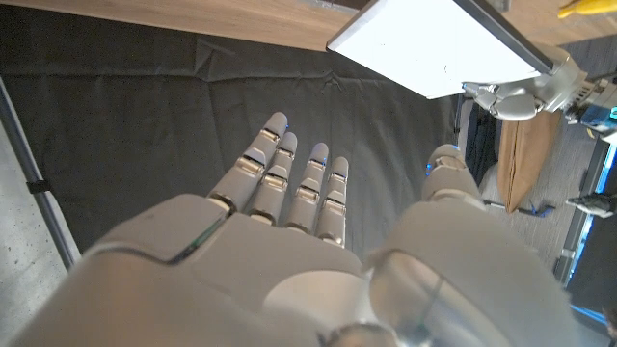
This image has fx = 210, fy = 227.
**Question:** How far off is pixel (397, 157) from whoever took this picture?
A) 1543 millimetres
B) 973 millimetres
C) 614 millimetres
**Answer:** B)

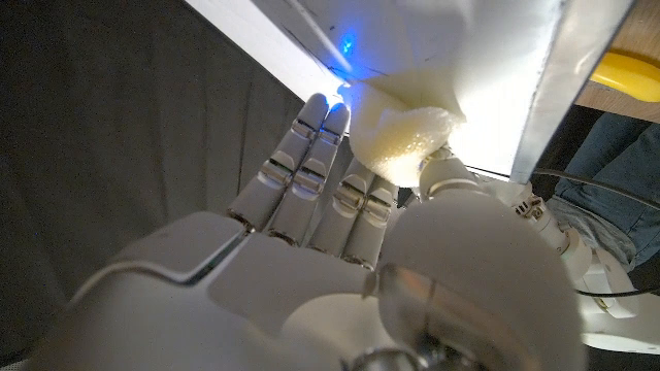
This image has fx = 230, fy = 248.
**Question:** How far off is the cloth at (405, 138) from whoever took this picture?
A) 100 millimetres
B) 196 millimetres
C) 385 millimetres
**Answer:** A)

